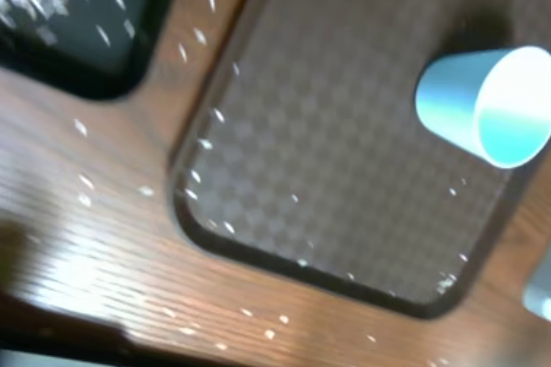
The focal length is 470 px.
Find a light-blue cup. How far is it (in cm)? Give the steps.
Location: (463, 105)
Edge pixels: (484, 51), (496, 166)
Apparent size = sqrt((496 - 484)^2 + (166 - 51)^2) = 116 px
Physical size: about 7.5 cm
Depth = focal length * physical size / apparent size = 470 * 7.5 / 116 = 30.4 cm
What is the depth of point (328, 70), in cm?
32.7
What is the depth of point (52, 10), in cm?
24.6
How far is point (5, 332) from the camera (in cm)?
29.2
